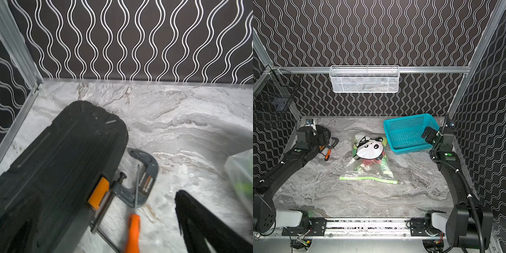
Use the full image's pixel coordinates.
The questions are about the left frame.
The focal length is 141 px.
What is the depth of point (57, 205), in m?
0.184
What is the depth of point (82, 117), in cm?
26.6
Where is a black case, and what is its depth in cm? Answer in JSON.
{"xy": [52, 164], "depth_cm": 21.6}
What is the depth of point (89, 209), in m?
0.190
